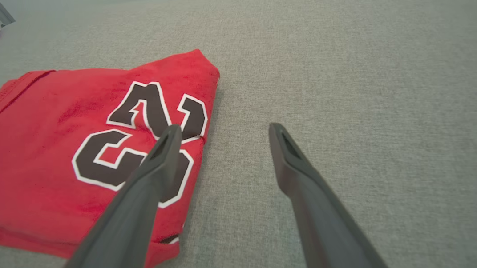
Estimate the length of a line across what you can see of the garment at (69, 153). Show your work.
Physical size ~ 15.4 cm
Endpoints: (50, 254), (85, 69)
Size in the image = sqrt((85 - 50)**2 + (254 - 69)**2) = 188 px
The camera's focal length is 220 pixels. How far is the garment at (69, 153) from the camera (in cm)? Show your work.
Distance from the camera = focal length * physical size / size in the image = 220 * 15.4 / 188 = 18.0 cm
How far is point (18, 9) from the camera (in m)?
0.864
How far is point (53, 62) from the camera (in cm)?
30.4
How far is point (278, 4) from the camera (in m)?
0.313
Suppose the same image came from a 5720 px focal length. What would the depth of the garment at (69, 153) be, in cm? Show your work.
Distance from the camera = focal length * physical size / size in the image = 5720 * 15.4 / 188 = 468.6 cm
